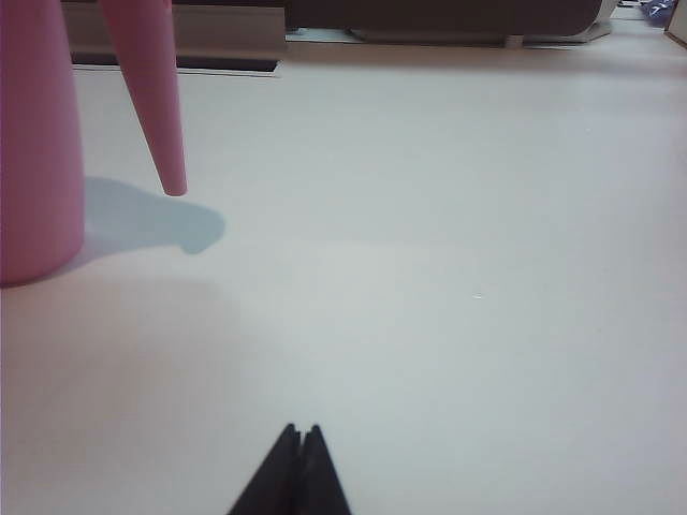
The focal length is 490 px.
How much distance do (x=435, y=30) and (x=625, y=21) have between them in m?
0.39

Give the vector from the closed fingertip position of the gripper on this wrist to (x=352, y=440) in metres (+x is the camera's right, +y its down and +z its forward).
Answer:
(0.010, 0.046, 0.126)

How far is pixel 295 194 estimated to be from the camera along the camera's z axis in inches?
15.35

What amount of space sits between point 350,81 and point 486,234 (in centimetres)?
33.4

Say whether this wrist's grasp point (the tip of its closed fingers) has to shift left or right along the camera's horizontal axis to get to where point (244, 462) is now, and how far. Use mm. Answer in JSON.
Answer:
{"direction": "left", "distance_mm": 37}

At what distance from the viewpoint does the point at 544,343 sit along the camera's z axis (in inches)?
10.55

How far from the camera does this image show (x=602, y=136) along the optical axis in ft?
1.57

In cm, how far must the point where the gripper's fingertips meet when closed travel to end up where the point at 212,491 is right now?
13.3

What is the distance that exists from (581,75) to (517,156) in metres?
0.26

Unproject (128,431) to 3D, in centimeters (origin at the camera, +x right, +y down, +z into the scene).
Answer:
(-10.1, 8.1, 22.5)

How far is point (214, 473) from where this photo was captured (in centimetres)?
20.9

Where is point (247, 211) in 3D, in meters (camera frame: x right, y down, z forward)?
(-0.077, -0.033, 0.370)

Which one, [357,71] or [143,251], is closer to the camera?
[143,251]

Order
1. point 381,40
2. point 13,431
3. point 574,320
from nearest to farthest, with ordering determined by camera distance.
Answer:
point 13,431
point 574,320
point 381,40

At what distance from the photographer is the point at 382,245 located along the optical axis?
1.107 ft

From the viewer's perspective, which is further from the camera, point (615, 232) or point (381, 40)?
point (381, 40)

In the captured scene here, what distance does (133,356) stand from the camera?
0.850ft

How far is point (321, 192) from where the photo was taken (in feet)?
1.29

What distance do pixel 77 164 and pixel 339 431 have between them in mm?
212

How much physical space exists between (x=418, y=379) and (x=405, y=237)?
0.12 metres

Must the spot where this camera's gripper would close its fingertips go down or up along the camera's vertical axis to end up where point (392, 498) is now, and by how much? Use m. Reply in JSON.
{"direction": "down", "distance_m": 0.062}

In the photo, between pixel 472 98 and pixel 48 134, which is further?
pixel 472 98

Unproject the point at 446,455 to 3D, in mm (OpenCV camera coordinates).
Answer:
(43, 88, 217)

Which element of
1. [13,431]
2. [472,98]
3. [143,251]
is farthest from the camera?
[472,98]

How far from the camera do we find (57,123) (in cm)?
25.6

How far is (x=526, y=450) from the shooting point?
21.9 centimetres

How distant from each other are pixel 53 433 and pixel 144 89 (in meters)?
0.17
